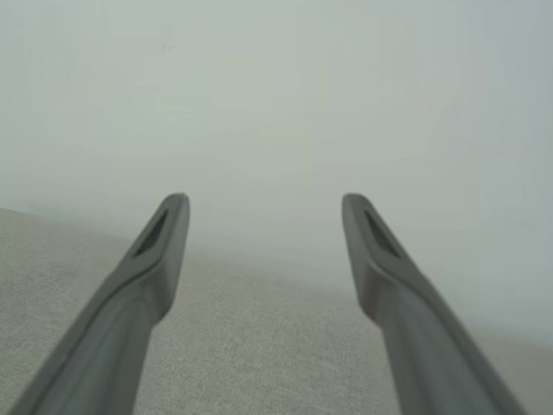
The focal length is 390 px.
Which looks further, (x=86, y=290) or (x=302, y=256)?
(x=302, y=256)

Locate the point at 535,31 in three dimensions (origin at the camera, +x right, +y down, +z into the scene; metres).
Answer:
(0.306, -0.208, 0.447)

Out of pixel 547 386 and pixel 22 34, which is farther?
pixel 22 34

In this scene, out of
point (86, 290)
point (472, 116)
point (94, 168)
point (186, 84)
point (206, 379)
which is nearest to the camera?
point (206, 379)

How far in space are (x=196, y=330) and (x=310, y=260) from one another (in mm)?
302

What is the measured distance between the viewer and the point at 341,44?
51.8cm

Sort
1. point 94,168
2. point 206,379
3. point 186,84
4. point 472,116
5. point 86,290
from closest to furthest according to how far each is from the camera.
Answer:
point 206,379
point 86,290
point 472,116
point 186,84
point 94,168

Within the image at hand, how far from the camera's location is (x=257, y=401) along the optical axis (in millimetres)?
302

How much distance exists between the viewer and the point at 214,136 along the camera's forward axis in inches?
24.38

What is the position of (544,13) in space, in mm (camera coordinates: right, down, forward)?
(313, -226, 438)

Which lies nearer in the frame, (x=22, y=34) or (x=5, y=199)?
(x=22, y=34)

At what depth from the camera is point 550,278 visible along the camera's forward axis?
21.16 inches

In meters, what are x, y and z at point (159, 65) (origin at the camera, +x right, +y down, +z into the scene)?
(-0.192, -0.234, 0.609)

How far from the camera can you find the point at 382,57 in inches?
19.98

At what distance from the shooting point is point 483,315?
58.6 cm

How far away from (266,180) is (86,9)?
0.426 metres

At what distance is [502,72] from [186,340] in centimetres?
47.5

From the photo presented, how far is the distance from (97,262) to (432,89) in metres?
0.480

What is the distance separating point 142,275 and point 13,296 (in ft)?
1.310

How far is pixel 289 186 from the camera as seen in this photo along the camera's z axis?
0.607 meters

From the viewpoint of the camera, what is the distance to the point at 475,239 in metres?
0.551

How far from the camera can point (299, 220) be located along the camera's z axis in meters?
0.621

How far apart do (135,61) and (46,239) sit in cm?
31.9
